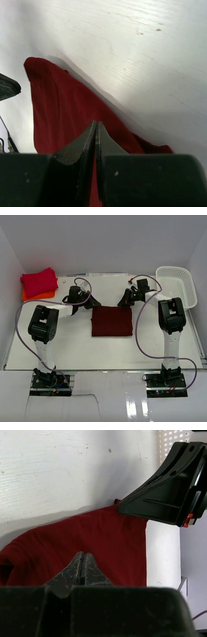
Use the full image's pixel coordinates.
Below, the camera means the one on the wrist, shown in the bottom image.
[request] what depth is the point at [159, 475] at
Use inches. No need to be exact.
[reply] It's roughly 10 inches from the lens.
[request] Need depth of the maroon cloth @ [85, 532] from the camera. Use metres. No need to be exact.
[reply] 0.23 metres from the camera.
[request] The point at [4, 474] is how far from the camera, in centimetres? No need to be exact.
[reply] Depth: 16 centimetres.
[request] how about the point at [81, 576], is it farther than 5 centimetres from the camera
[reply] yes
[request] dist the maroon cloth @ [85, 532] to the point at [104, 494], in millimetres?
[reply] They're about 86 millimetres apart.
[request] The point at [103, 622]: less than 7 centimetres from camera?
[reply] yes
